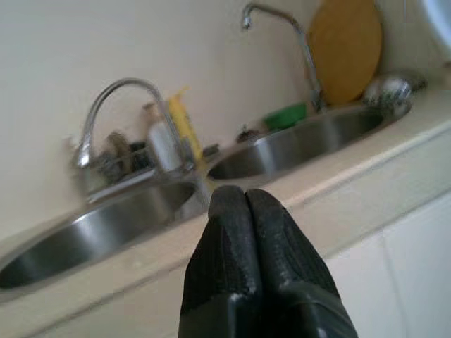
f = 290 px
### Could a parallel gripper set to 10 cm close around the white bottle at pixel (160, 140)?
Yes

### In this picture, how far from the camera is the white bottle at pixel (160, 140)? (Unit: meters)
Roughly 0.763 m.

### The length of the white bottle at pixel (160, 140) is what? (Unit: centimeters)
My estimate is 18.7 cm.

